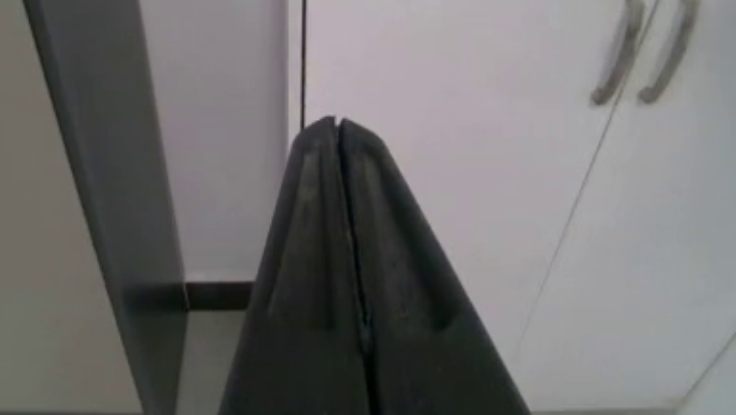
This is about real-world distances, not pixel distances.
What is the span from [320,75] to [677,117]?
0.270 meters

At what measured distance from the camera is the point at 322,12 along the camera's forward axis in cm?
39.6

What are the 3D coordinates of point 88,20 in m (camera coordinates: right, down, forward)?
(-0.233, -0.157, 0.486)

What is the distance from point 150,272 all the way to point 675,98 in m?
0.560

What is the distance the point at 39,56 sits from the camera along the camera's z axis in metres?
0.409

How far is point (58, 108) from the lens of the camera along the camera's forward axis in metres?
0.438

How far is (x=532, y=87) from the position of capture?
452mm

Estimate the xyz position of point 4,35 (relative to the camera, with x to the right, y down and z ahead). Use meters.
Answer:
(-0.249, -0.118, 0.392)

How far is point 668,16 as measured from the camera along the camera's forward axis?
0.428m

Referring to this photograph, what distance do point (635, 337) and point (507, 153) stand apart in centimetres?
31.5

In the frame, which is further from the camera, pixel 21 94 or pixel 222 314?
pixel 222 314

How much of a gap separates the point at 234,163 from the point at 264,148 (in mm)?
48

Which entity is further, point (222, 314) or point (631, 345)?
point (222, 314)

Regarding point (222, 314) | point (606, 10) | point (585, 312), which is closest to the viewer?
point (606, 10)

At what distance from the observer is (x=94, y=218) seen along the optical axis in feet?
1.690

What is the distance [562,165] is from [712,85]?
0.375ft

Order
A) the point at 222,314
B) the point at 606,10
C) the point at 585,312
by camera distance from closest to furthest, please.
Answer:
the point at 606,10, the point at 585,312, the point at 222,314

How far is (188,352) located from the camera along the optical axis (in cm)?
94.5

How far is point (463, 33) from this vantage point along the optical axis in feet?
1.369

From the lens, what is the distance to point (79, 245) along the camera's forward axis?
526mm

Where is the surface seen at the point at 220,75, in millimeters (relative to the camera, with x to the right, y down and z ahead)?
(-176, -158, 721)

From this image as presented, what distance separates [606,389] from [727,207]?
0.947 feet
